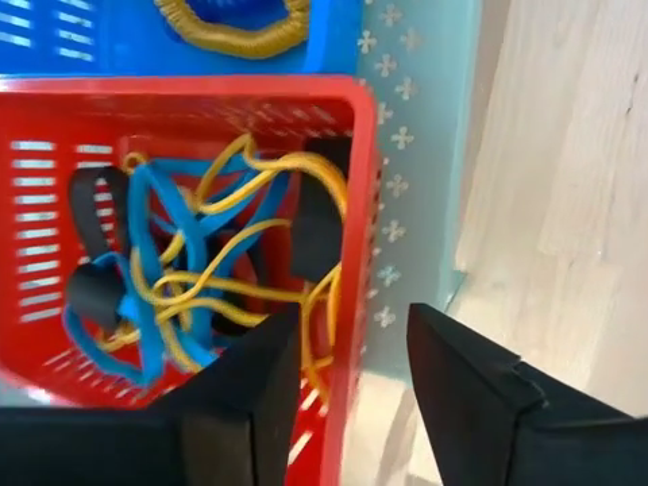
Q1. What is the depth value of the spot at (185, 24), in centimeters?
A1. The depth is 16.5 centimeters.

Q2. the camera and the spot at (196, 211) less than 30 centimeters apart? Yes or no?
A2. Yes

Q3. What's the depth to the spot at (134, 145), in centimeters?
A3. Somewhere near 19.3 centimeters.

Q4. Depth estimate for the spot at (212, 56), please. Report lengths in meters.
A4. 0.169 meters from the camera.

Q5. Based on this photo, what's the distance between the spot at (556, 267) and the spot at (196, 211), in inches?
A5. That's roughly 8.7 inches.

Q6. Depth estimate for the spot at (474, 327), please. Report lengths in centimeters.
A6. Around 29.5 centimeters.

